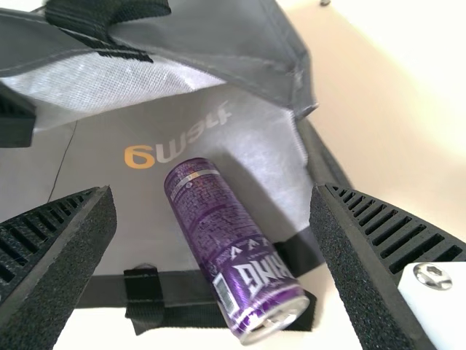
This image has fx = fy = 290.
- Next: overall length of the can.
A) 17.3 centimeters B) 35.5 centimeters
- A
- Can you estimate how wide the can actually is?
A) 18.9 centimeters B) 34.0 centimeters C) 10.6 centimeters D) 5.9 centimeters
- D
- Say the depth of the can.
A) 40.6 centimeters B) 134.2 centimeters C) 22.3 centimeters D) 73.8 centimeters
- C
